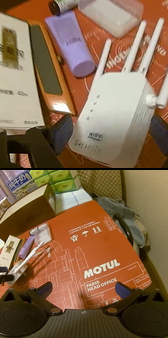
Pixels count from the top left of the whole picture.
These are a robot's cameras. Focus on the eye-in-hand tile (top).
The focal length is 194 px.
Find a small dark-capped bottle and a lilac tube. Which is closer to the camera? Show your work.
Small dark-capped bottle: at (68, 1), depth ≈ 26.8 cm
Lilac tube: at (72, 44), depth ≈ 22.0 cm
Compare the depths: 22.0 < 26.8
Answer: lilac tube
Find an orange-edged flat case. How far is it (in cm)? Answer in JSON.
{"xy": [47, 65], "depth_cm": 21.3}
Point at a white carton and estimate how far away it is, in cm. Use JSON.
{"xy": [9, 73], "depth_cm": 17.1}
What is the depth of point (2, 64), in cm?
16.7
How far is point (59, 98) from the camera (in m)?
0.198
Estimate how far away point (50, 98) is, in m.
0.197
